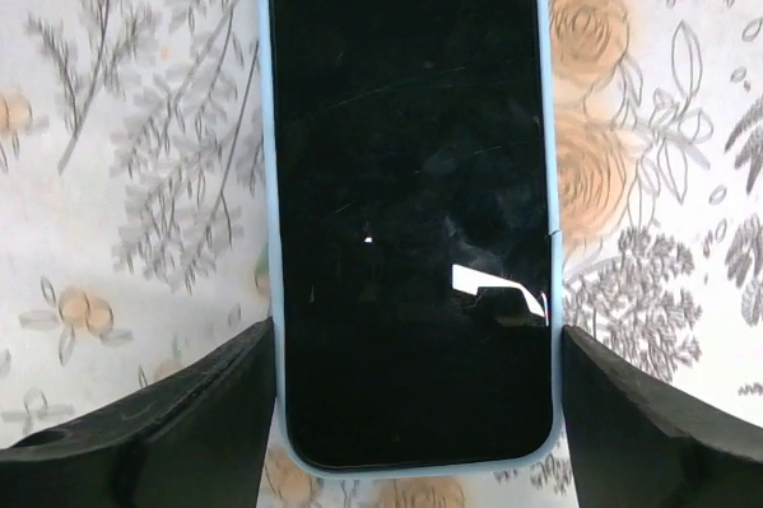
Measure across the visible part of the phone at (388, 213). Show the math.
Actual size ≈ 7.5 cm
Edges: (269, 219), (557, 206)
Apparent size = √((557 - 269)² + (219 - 206)²) = 288 px
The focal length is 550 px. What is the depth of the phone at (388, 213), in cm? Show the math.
Depth = focal length · actual size / apparent size = 550 · 7.5 / 288 = 14.3 cm
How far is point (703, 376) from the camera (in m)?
0.160
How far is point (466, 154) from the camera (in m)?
0.142
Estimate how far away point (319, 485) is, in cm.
16.2
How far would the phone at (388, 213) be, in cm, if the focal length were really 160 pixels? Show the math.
Depth = focal length · actual size / apparent size = 160 · 7.5 / 288 = 4.2 cm
